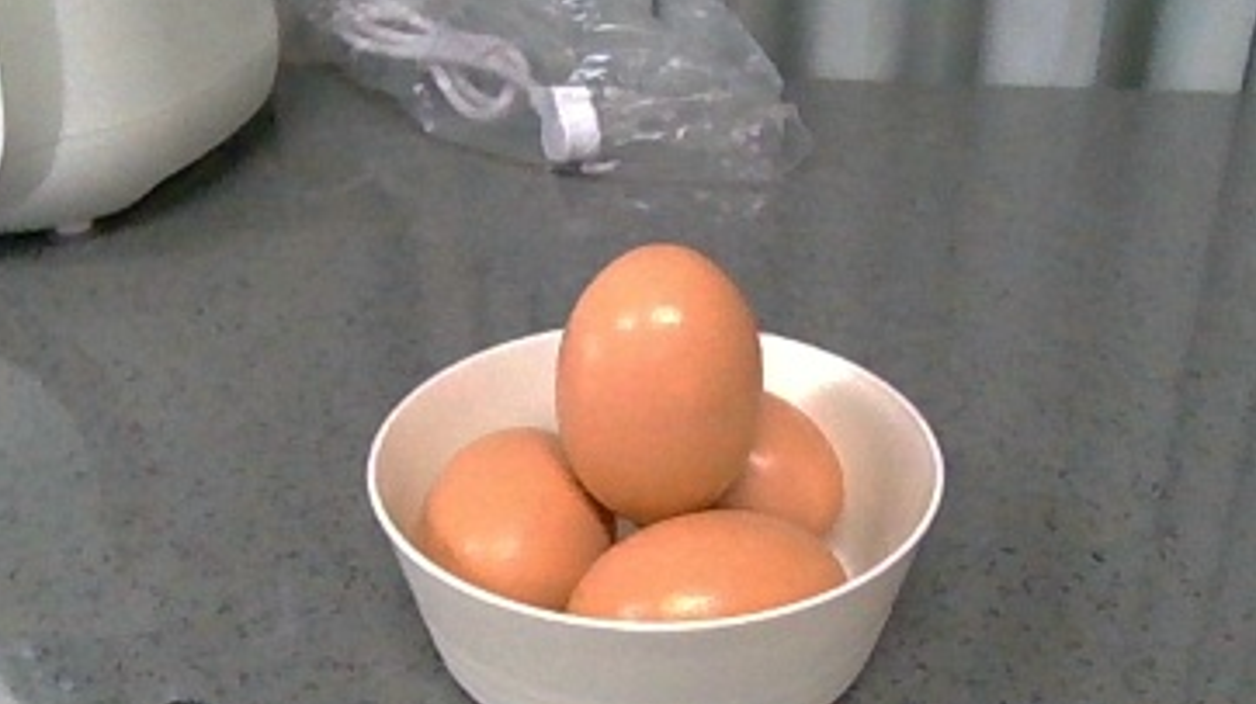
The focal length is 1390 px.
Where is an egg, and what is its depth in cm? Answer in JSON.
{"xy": [657, 386], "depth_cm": 26.4}
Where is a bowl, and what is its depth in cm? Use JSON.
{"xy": [588, 684], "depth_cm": 25.0}
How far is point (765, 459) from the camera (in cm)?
30.2
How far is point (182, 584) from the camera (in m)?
0.321
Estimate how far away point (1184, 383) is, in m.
0.411
